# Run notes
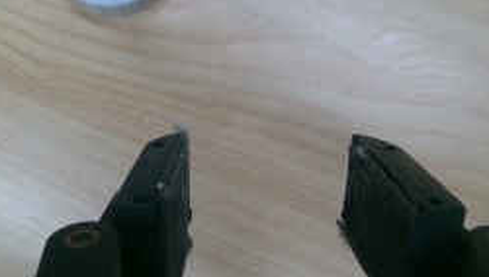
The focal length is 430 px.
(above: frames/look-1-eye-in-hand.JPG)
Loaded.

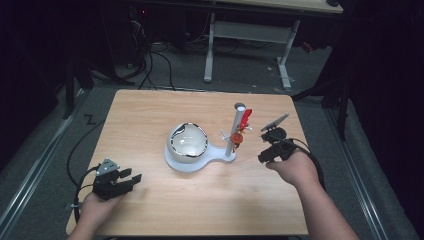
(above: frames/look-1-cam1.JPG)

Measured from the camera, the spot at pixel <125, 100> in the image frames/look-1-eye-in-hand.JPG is 0.219 m away.
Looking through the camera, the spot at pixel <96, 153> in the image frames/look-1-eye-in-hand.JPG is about 0.217 m away.
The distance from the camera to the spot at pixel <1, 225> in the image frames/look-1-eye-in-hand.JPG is 0.212 m.
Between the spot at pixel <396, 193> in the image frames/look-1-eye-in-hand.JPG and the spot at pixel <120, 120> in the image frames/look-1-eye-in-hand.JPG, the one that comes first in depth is the spot at pixel <396, 193> in the image frames/look-1-eye-in-hand.JPG.
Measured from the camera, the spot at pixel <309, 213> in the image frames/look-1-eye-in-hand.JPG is 0.226 m away.
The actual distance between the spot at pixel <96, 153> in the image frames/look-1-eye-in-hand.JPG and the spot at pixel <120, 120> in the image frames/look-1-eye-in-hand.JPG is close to 0.021 m.
